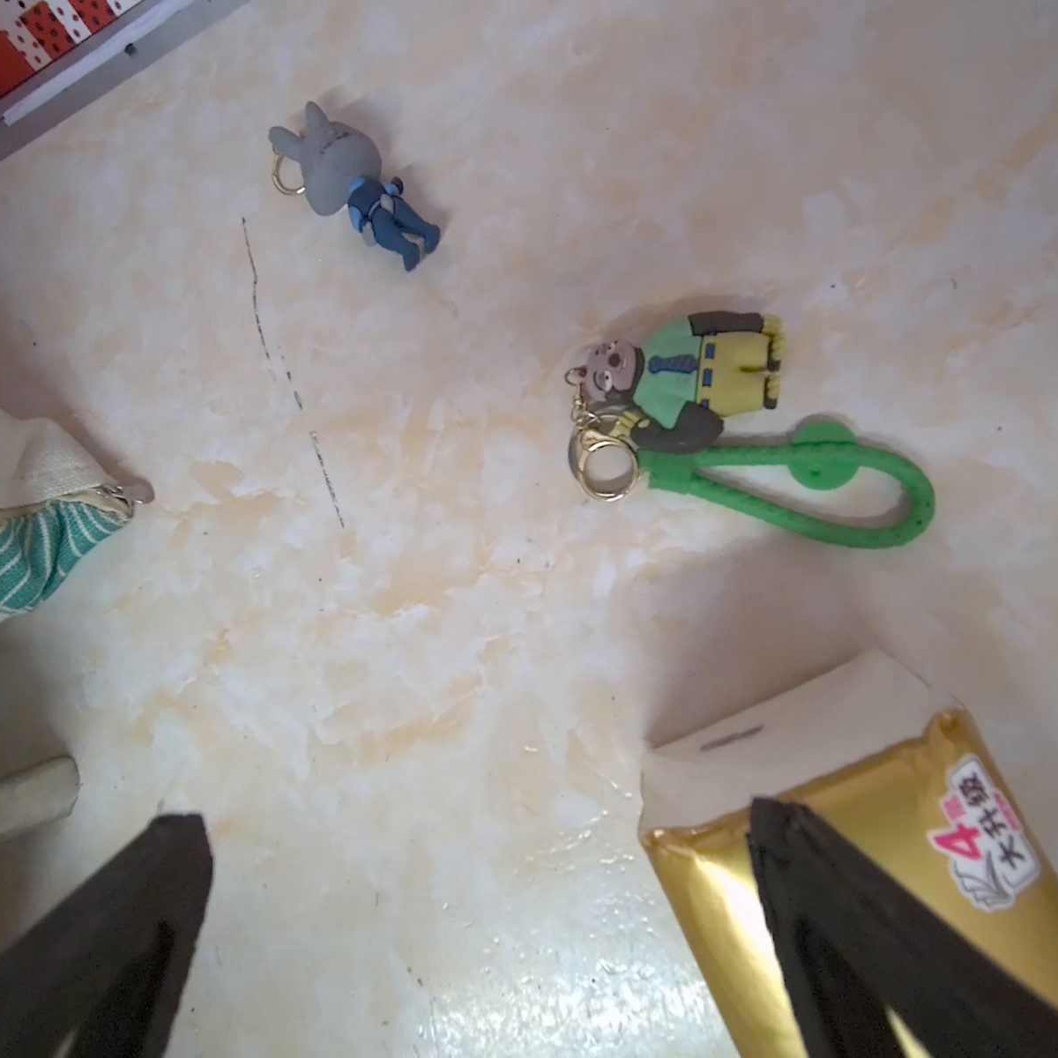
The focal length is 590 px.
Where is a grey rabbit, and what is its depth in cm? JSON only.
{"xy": [338, 156], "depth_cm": 23.7}
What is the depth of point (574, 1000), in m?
0.219
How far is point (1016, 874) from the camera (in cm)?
12.5
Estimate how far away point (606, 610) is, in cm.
22.5
